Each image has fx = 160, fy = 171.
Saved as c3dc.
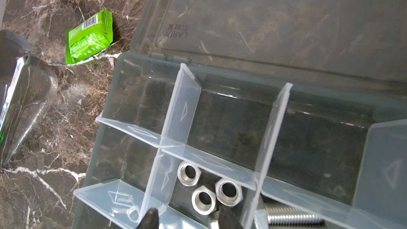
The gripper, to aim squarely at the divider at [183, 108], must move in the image up.
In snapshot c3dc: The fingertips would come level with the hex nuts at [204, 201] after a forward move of 1.9 in.
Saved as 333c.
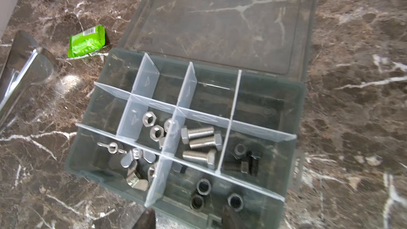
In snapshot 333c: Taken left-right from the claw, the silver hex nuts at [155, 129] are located 2.1 in to the left.
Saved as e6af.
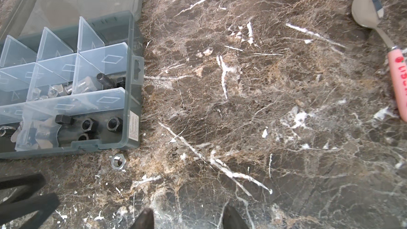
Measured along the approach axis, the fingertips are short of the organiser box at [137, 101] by 6.3 in.
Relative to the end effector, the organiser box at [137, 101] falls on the left.
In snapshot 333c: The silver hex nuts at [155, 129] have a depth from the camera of 10.3 in.
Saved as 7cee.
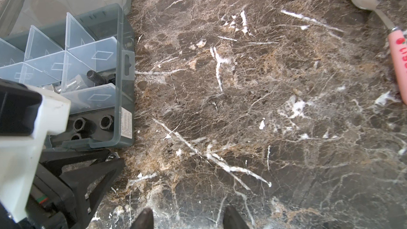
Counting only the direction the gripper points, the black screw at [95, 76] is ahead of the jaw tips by 6.9 in.
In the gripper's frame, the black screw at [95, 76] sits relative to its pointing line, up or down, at 1.8 in up.
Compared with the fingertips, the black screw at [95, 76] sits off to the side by 5.2 in to the left.
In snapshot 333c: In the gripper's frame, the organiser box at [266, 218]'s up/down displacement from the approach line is 4.1 in down.
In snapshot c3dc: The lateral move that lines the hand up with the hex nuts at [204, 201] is 0.6 in to the right.
